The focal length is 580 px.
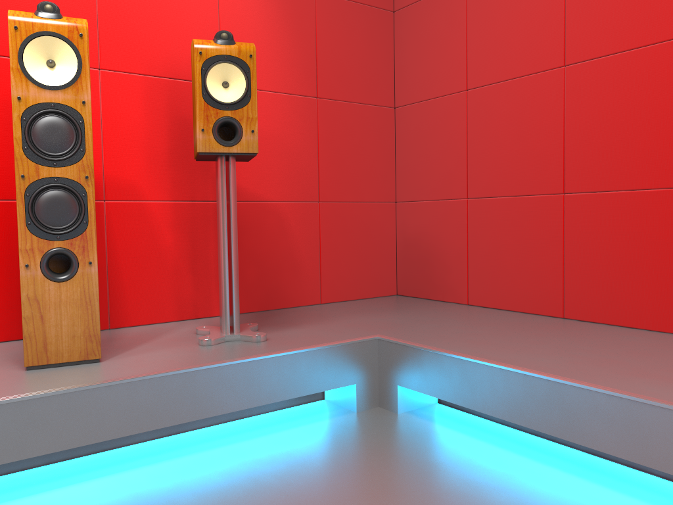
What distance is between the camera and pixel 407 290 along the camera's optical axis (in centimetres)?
308

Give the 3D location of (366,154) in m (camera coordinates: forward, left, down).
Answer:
(2.99, -0.15, -0.50)

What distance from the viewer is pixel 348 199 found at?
2.94 meters

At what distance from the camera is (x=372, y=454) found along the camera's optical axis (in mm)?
1649

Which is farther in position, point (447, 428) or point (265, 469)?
point (447, 428)

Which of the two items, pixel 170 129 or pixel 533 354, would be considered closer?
pixel 533 354

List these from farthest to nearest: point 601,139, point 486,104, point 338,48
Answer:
point 338,48 → point 486,104 → point 601,139

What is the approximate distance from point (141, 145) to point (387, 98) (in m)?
1.34

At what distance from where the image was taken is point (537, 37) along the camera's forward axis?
238 cm

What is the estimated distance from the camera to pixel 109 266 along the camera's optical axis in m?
2.27

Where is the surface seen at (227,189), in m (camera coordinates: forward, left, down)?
(2.07, 0.39, -0.22)

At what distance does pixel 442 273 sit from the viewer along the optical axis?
2875 mm

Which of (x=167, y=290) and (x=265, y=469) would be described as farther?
(x=167, y=290)

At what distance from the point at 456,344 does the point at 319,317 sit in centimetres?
74

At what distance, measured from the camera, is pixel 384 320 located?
2.38 metres

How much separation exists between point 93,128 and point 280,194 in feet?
2.79

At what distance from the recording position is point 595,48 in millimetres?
2185

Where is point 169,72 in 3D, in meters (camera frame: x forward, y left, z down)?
(2.38, 0.68, -0.74)

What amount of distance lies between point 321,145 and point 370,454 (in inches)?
63.5

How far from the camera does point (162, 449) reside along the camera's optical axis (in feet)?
5.61

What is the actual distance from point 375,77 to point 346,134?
0.36m

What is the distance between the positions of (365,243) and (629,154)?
1322 mm

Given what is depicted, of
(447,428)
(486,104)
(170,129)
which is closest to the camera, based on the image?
(447,428)
